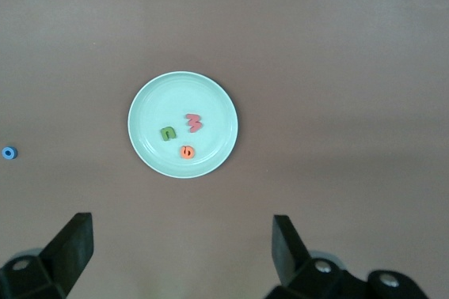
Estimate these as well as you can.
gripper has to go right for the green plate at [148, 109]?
no
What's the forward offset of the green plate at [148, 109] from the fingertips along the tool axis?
around 41 centimetres
